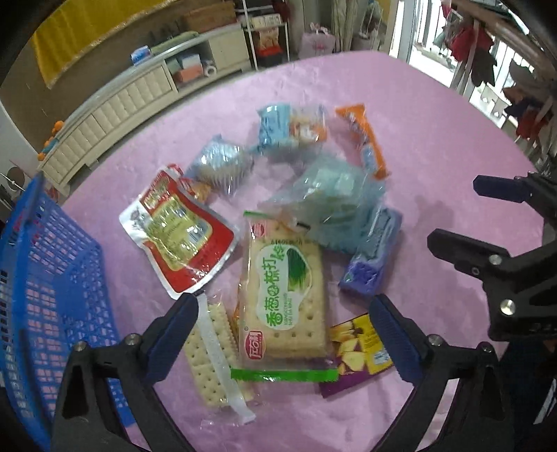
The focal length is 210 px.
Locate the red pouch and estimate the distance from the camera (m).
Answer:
[174, 229], 0.175 m

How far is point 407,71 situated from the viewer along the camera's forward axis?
31.9 centimetres

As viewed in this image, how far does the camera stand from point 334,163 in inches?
5.95

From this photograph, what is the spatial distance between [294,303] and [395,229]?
91mm

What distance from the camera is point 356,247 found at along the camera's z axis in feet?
0.46

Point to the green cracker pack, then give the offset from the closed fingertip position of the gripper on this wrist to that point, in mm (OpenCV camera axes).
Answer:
(286, 296), offset (3, 4, -4)

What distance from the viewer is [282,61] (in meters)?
1.22

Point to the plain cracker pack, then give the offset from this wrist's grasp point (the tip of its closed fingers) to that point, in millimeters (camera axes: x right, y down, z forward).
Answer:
[212,358], offset (-46, 49, -11)

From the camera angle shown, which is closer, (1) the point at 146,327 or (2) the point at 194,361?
(2) the point at 194,361

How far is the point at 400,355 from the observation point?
0.213 ft

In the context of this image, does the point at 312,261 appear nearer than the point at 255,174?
Yes

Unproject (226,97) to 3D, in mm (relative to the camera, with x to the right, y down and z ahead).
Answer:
(-89, -219, 286)

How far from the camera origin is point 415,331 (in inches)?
2.60

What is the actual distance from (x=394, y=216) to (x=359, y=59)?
17.08 inches

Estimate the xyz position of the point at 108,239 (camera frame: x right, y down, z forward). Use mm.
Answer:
(-203, 7, 189)

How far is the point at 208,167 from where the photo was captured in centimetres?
19.0

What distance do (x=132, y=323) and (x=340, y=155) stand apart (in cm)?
26.1

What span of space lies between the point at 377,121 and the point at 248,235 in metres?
0.22

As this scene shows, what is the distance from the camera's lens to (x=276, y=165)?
0.20m

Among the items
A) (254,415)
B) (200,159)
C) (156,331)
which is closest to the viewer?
(156,331)

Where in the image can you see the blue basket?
[45,278]

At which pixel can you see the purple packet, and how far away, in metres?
(355, 351), 0.118 metres
